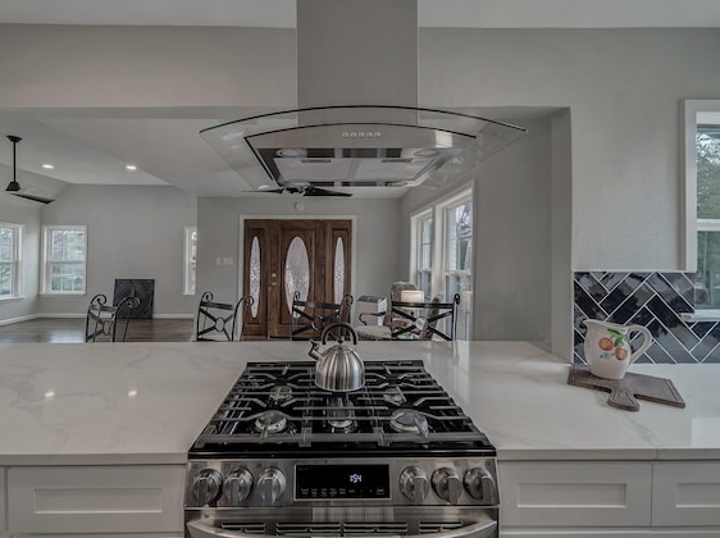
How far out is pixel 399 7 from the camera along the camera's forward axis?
1.09 meters

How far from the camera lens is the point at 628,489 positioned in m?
1.00

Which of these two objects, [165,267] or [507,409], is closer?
[507,409]

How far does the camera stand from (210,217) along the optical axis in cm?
625

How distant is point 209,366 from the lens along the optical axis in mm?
1545

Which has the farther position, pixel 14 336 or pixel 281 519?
pixel 14 336

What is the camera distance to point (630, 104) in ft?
5.68

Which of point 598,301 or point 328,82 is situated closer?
point 328,82

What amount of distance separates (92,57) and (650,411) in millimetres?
2545

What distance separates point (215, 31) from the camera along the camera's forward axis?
65.8 inches

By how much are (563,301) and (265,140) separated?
1.48 meters

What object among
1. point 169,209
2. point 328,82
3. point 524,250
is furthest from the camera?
point 169,209

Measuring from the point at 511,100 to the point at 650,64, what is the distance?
24.5 inches

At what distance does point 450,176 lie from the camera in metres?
1.49

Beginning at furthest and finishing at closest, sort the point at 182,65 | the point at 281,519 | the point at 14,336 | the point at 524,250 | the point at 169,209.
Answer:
the point at 169,209 → the point at 14,336 → the point at 524,250 → the point at 182,65 → the point at 281,519

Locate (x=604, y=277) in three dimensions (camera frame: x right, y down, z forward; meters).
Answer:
(1.07, 0.03, 1.73)

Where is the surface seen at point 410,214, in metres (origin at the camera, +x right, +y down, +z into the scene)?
(0.72, -0.79, 5.50)

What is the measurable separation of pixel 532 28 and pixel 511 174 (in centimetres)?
80

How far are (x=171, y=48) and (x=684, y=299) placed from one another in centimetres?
252

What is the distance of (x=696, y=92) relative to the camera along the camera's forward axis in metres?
1.73

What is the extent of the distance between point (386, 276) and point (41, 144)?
5044mm

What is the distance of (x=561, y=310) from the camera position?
1786 millimetres

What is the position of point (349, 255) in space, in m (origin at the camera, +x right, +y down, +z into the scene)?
(-0.20, -0.24, 6.55)
